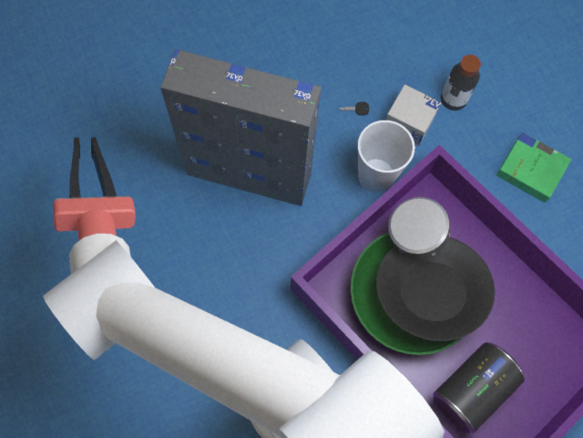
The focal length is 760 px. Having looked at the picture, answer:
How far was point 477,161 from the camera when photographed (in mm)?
1202

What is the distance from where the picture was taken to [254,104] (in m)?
0.908

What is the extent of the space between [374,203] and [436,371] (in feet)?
0.846

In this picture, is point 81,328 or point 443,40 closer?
point 81,328

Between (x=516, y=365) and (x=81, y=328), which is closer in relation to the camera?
(x=81, y=328)

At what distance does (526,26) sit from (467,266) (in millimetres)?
458

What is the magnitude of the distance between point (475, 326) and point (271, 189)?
1.161 ft

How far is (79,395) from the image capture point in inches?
42.40

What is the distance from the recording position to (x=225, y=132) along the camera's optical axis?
0.987m

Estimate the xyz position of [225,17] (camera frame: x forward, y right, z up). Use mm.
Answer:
(1277, -112, 340)

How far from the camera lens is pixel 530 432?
3.513 feet

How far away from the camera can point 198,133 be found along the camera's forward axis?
1015 mm

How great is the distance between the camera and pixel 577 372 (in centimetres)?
109.8

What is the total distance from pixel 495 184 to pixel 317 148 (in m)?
0.285

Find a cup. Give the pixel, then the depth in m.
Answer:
(383,154), 1.179 m

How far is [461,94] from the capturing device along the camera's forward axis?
1.177 metres

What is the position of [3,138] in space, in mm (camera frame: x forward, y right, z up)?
(1200, -460, 129)

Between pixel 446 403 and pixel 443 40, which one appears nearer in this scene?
pixel 446 403

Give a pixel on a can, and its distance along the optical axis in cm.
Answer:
(419, 228), 106.4 cm

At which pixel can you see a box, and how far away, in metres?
[242, 125], 0.950 metres
